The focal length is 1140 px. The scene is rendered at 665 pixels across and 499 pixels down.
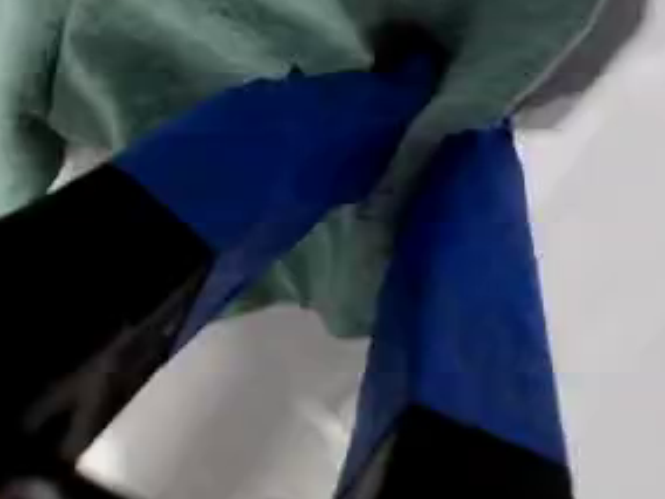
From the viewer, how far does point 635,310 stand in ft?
0.751

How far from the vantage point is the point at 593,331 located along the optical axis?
0.777ft

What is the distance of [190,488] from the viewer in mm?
330

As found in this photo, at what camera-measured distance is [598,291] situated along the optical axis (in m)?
0.228

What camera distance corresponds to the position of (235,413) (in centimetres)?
29.6
